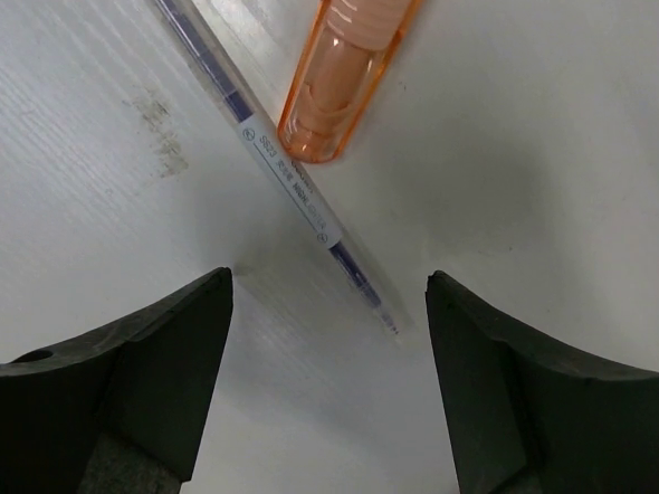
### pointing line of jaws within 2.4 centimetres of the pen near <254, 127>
No.

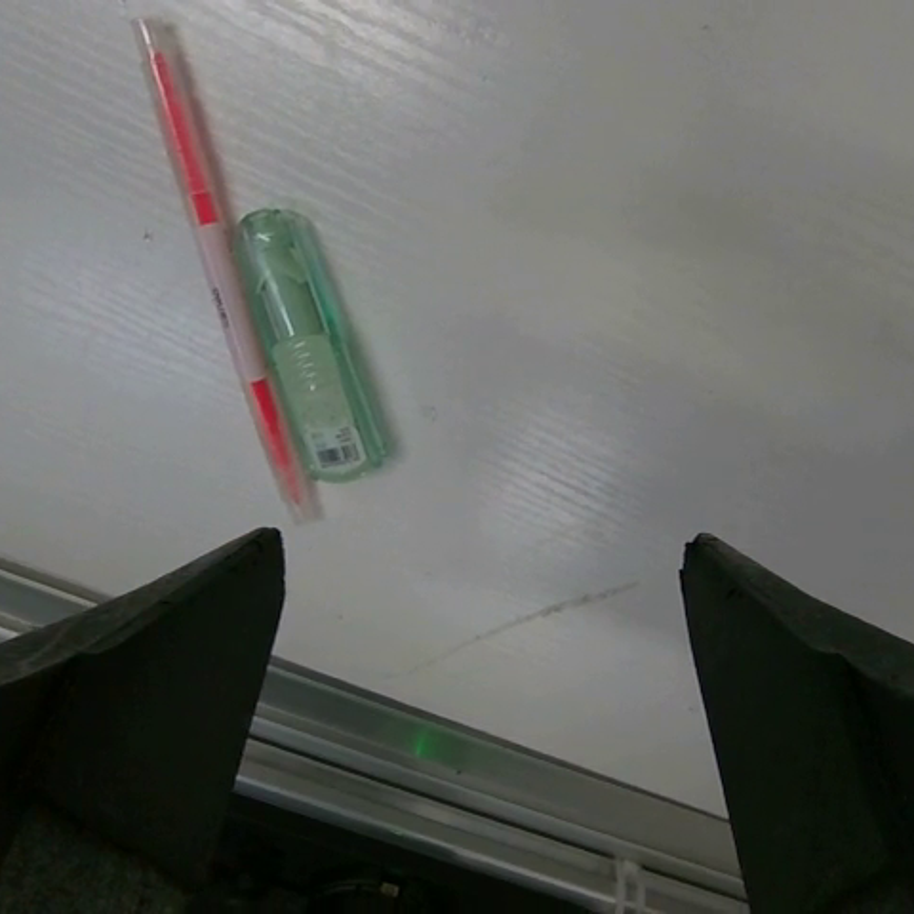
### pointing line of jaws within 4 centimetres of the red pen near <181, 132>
No.

